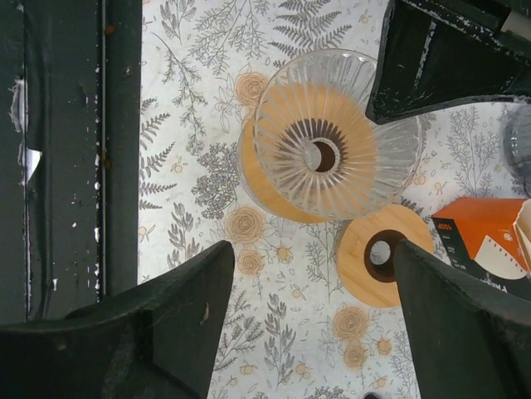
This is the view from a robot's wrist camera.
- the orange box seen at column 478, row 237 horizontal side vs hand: right
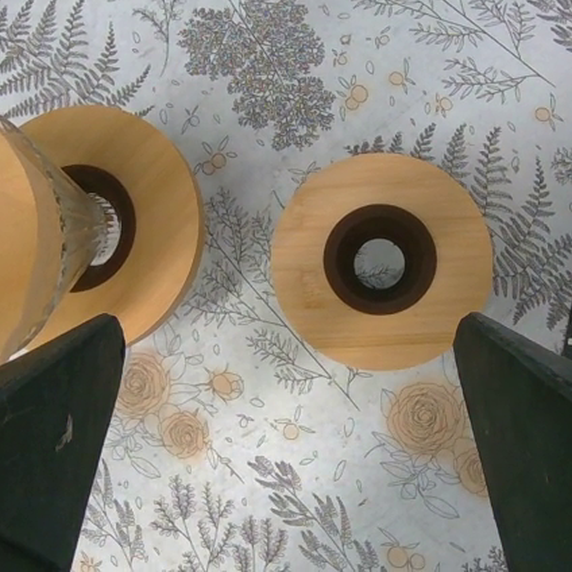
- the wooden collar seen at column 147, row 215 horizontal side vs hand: left
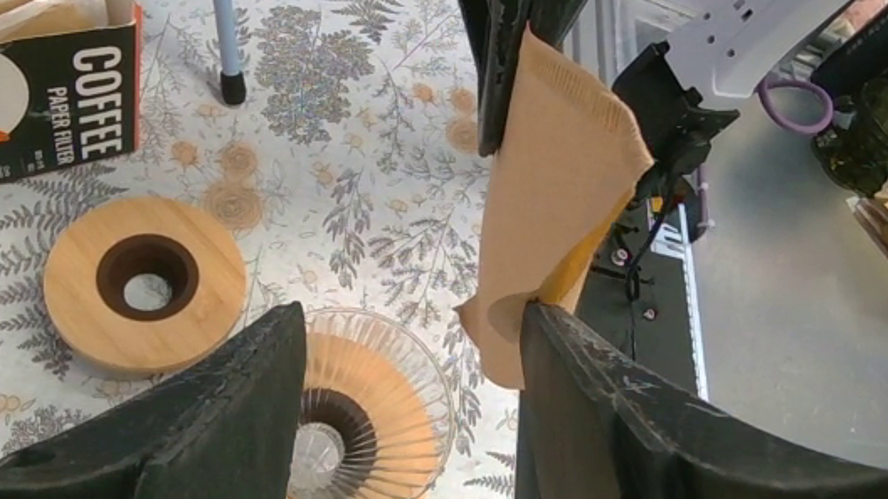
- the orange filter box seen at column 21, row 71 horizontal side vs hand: left
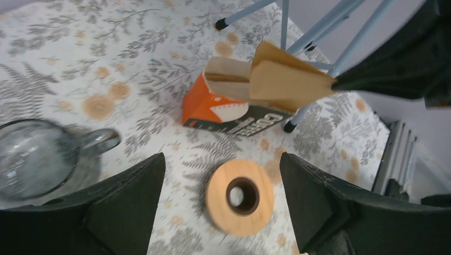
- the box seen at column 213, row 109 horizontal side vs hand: left
